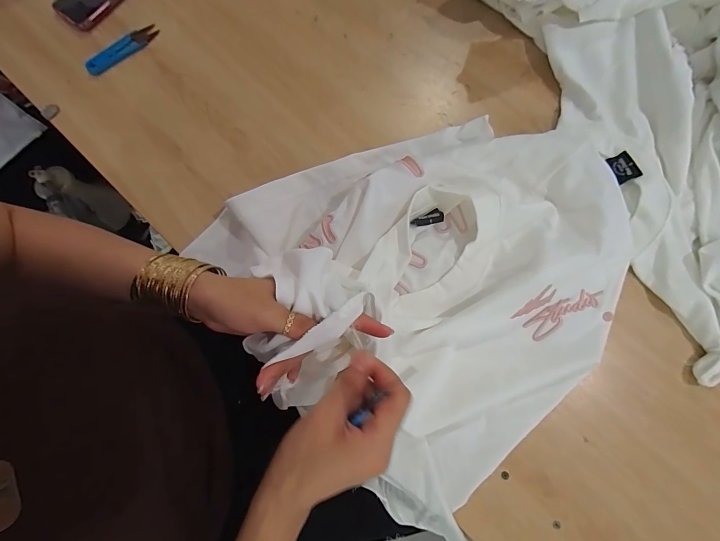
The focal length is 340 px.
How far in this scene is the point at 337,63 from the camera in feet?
1.625

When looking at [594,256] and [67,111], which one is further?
[67,111]

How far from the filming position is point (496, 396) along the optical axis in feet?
1.212

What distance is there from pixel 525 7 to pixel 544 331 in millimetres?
433

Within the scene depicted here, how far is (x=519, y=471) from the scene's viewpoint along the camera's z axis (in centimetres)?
36.0

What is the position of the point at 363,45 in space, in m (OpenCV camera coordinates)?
(0.005, -0.333, 0.500)

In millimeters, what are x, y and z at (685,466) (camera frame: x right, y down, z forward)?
(341, 204, 353)

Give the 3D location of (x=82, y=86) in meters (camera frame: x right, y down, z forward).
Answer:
(-0.418, -0.276, 0.509)

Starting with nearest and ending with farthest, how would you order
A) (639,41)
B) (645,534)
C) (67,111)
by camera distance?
1. (645,534)
2. (639,41)
3. (67,111)

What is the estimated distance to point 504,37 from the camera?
0.491 metres

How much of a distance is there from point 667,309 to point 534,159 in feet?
0.768

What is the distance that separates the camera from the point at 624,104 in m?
0.433

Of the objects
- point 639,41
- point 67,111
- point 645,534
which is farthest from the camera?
point 67,111

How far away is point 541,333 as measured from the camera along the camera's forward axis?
38.9 centimetres

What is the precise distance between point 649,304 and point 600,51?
32.8 cm

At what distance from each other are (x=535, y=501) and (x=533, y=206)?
12.64 inches

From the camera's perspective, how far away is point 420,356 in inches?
15.19

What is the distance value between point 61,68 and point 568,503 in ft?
2.937

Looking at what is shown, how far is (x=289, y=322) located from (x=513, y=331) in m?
0.271

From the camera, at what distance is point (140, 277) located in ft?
0.962

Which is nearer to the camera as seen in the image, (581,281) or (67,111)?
(581,281)

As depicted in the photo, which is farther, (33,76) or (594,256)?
(33,76)

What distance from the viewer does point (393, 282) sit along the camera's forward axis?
0.374 meters
